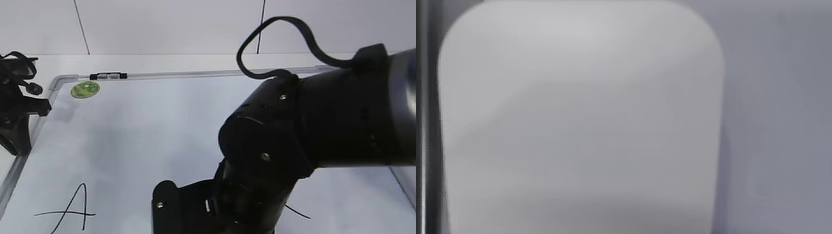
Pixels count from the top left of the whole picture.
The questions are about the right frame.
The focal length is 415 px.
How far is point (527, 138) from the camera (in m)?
0.09
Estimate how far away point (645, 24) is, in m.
0.08
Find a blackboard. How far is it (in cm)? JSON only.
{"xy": [785, 105], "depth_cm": 13.1}
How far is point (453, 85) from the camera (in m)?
0.09
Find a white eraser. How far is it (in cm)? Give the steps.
Position in the image: (581, 131)
Endpoints: (446, 192), (715, 192)
Size in pixels = 715 - 446 = 269 px
Physical size ≈ 6.0 cm
Distance = focal length × physical size / size in pixels = 415 × 6.0 / 269 = 9.3 cm
